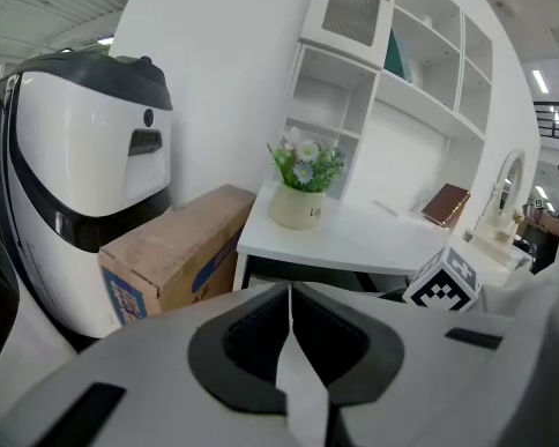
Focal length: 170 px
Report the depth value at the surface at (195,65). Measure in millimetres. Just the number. 563
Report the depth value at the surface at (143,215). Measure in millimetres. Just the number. 497
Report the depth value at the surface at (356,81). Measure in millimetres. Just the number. 505
